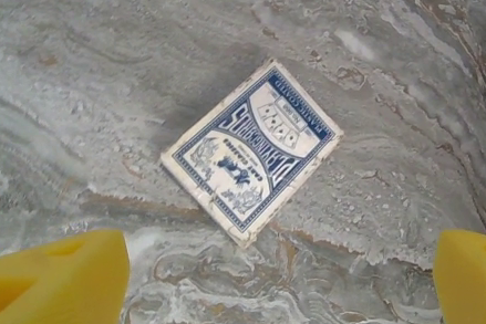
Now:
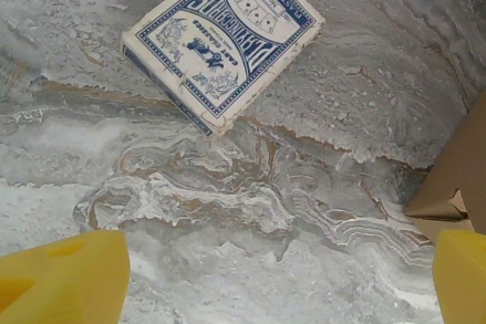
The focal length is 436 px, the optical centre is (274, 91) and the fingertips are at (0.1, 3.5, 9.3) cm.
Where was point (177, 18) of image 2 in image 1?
[210, 137]
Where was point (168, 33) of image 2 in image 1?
[201, 153]
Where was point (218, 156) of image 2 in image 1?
[242, 261]
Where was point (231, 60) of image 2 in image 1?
[257, 176]
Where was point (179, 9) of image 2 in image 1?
[212, 129]
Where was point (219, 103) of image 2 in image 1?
[244, 218]
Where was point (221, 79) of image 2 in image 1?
[248, 194]
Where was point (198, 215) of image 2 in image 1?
[222, 319]
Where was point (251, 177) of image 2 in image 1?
[271, 281]
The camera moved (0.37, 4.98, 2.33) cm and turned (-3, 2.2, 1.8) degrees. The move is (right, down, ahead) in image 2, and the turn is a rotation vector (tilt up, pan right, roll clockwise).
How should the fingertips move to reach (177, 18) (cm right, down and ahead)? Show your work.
Same point in image 1: (210, 137)
Lens distortion: small
Corrected for the turn = (210, 137) rotated by (3, -2.2, -1.8) degrees = (194, 116)
Shift in y = 116 - 18 = 98 px
Pixels from centre = 116 - 91 = 25 px
Depth = (focal length × move down - pixels from centre × move ahead) / shift = (436 × 4.98 - 25 × 2.33) / 98 = (2171.28 - 58.25) / 98 = 2113.03 / 98 = 21.6 cm
Right of the camera = (x - centre x) × depth / focal length = (177 - 274) × 21.6 / 436 = -4.8 cm
Down from the camera = (y - centre y) × depth / focal length = (18 - 91) × 21.6 / 436 = -3.6 cm
Offset = (right, down, depth) - fingertips = (-4.8, -3.6, 21.6) - (0.1, 3.5, 9.3) = (-4.9, -7.1, 12.3) cm
Would the fingertips close on that exact spot? no
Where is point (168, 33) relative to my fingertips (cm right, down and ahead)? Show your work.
Same point in image 1: (201, 153)
Lens distortion: small
Corrected for the turn = (201, 153) rotated by (3, -2.2, -1.8) degrees = (186, 133)
Shift in y = 133 - 33 = 100 px
Pixels from centre = 133 - 91 = 42 px
Depth = (focal length × move down - pixels from centre × move ahead) / shift = (436 × 4.98 - 42 × 2.33) / 100 = (2171.28 - 97.86) / 100 = 2073.42 / 100 = 20.7 cm
Right of the camera = (x - centre x) × depth / focal length = (168 - 274) × 20.7 / 436 = -5.0 cm
Down from the camera = (y - centre y) × depth / focal length = (33 - 91) × 20.7 / 436 = -2.8 cm
Offset = (right, down, depth) - fingertips = (-5.0, -2.8, 20.7) - (0.1, 3.5, 9.3) = (-5.1, -6.3, 11.4) cm
Would the fingertips close on that exact spot? no
